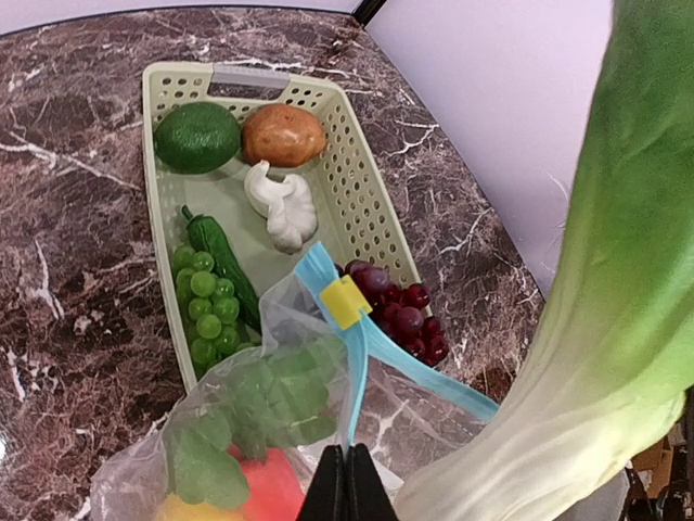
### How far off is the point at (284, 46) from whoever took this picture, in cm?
48.8 cm or so.

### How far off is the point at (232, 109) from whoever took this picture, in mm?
347 mm, roughly.

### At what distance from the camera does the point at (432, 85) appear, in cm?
The depth is 67.2 cm.

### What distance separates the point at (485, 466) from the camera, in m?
Looks like 0.100 m.

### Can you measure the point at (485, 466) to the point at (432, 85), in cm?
It's about 72.2 cm.

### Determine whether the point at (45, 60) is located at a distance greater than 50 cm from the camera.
No

